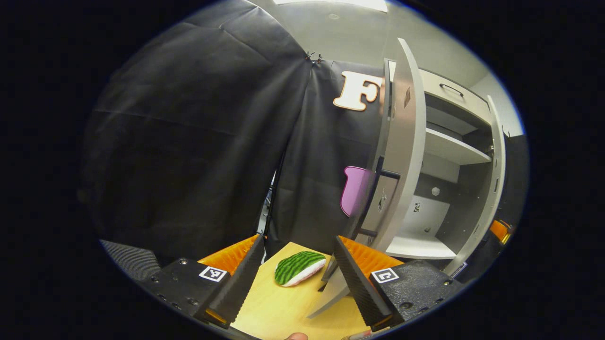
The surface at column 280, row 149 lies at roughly 69 cm from the camera.
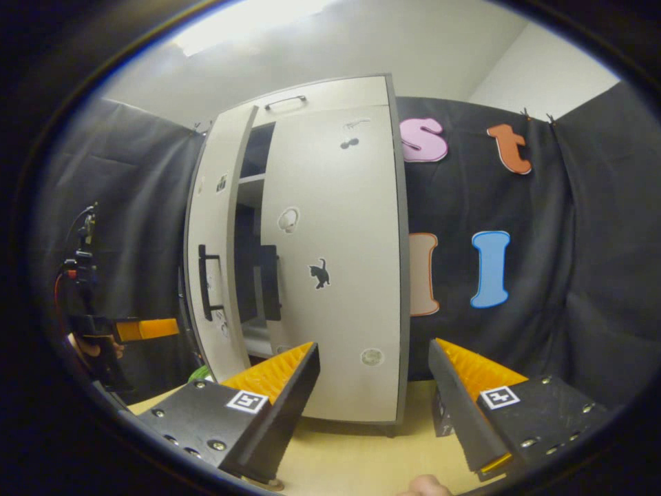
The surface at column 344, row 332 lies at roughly 36 cm from the camera.
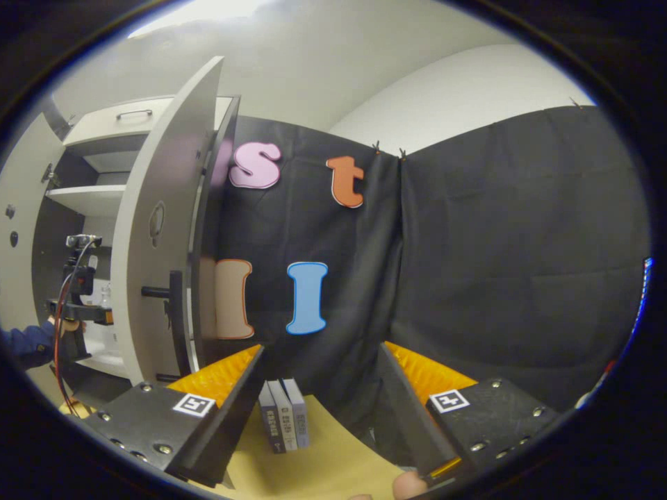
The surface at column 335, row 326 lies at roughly 81 cm from the camera.
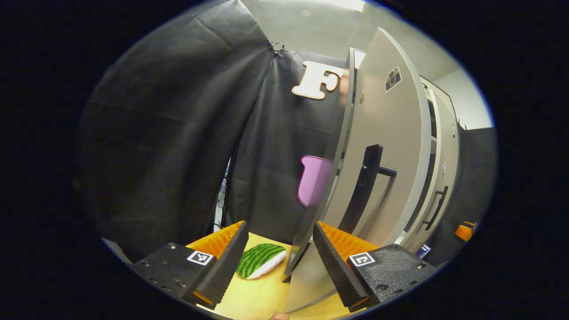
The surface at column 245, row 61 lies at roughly 48 cm from the camera.
